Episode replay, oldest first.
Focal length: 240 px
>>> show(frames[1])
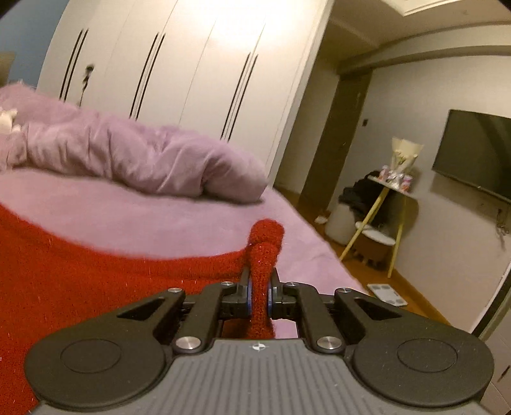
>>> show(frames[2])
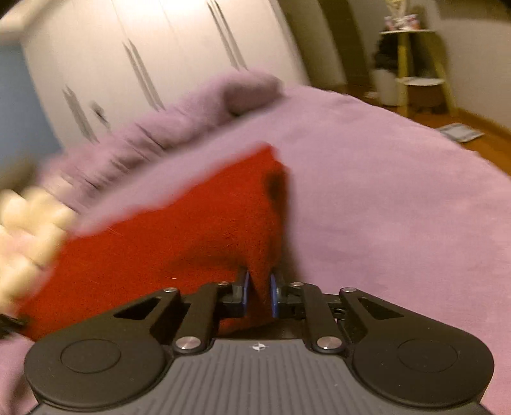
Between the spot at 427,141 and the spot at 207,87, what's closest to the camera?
The spot at 427,141 is closer.
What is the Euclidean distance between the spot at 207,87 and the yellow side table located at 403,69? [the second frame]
Around 1.48 meters.
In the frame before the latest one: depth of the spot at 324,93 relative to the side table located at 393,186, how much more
It's 1.86 meters farther away.
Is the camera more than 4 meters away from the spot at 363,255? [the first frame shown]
No.
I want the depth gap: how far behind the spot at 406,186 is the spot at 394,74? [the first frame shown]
0.57 meters.
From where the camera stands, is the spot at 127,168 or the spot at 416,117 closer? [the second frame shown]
The spot at 127,168.
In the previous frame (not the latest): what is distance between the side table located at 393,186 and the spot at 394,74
Looks like 1.58 meters.
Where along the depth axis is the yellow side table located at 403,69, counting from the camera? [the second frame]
Around 1.27 meters.
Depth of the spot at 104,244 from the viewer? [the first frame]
Roughly 0.35 meters from the viewpoint.
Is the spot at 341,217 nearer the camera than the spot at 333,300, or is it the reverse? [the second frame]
The nearer one is the spot at 333,300.
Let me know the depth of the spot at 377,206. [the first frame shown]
1.69 meters or so.
